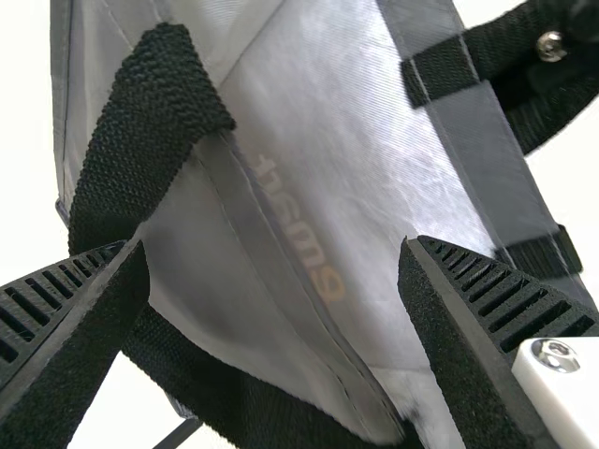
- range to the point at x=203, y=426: 44 cm
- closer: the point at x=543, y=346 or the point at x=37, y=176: the point at x=543, y=346
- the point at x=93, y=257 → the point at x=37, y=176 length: 39 cm
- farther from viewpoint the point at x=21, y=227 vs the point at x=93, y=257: the point at x=21, y=227
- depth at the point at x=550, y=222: 19 cm
